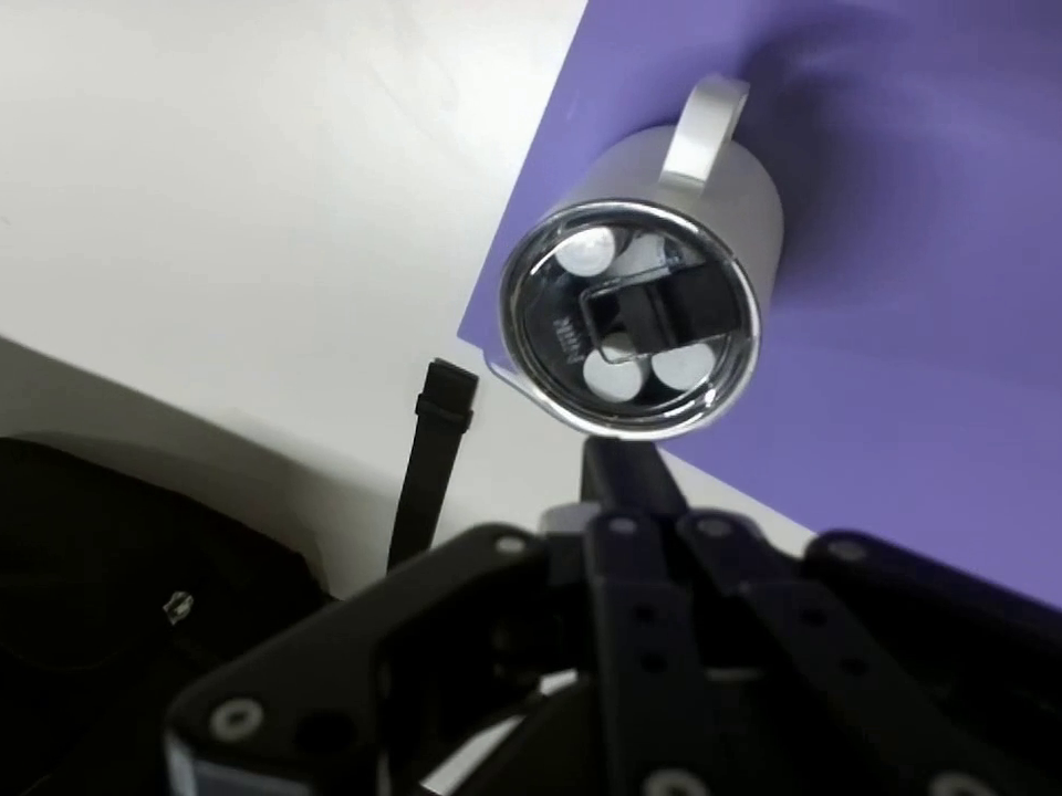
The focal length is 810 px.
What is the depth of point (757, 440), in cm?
37.8
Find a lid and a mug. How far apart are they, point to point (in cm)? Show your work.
Lid: at (628, 316), depth ≈ 26.5 cm
Mug: at (643, 266), depth ≈ 25.5 cm
Offset in the image plane ≈ 1.5 cm
Depth offset = 26.5 − 25.5 = 1.0 cm
Distance = √(offset in the image plane² + depth offset²) = √(1.5² + 1.0²) = 1.8 cm
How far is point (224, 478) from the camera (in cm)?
54.2
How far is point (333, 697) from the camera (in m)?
0.09
